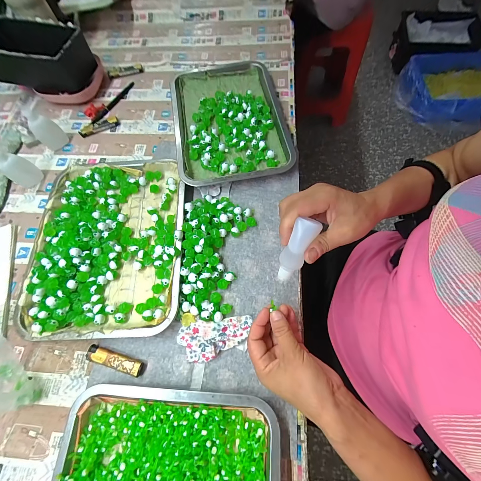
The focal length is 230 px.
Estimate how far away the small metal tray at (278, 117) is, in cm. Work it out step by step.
Edges: (174, 135), (285, 117)
Real span ≈ 22.6 cm
Span in pixels = √((285 - 174)² + (135 - 117)²) = 112 px
Distance = focal length · real span / span in pixels = 230 · 22.6 / 112 = 46.4 cm
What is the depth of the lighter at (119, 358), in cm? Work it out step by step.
Edges: (87, 351), (144, 371)
Real span ≈ 8.4 cm
Span in pixels = √((144 - 87)² + (371 - 351)²) = 60 px
Distance = focal length · real span / span in pixels = 230 · 8.4 / 60 = 32.2 cm
